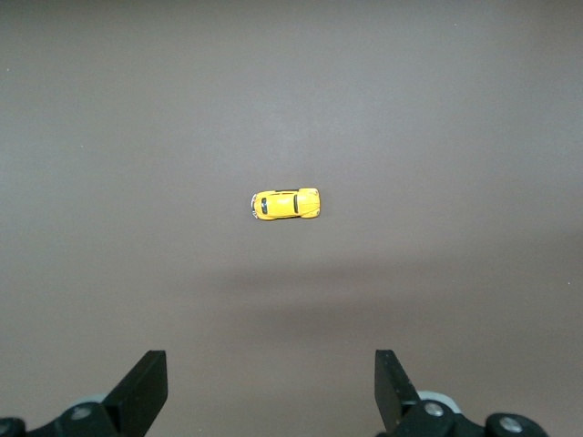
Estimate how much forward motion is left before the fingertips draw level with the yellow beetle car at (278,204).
0.389 m
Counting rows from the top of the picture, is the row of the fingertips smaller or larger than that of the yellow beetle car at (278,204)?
larger
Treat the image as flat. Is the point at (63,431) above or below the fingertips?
below
